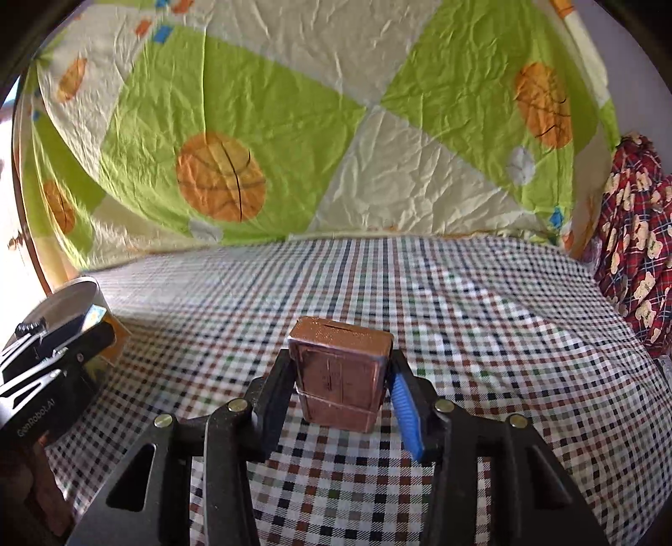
- Which half of a mirrored copy of this photo contains the part of the cloth seen at [509, 326], right or left?
- Left.
- Hit the cloth seen at [509, 326] from its left side, as seen in the image: would it move toward the picture's middle?
- No.
